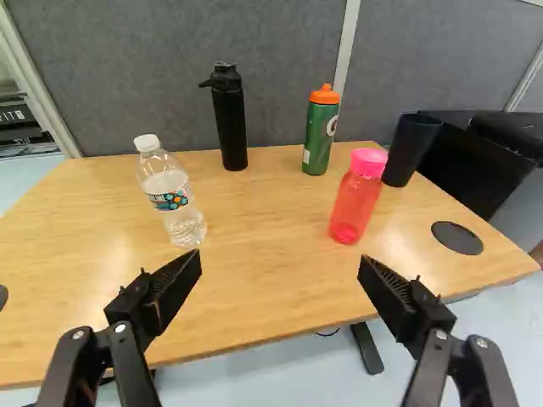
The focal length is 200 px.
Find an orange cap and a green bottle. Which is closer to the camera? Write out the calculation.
Orange cap: at (325, 96), depth ~ 45.7 cm
Green bottle: at (319, 142), depth ~ 51.6 cm
Compare the depths: 45.7 < 51.6
Answer: orange cap
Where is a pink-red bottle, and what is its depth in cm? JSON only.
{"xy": [356, 203], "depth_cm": 32.7}
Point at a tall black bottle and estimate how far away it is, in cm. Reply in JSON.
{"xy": [230, 127], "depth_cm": 50.9}
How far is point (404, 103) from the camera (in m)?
0.762
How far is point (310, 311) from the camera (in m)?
0.289
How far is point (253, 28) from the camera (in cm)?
53.9
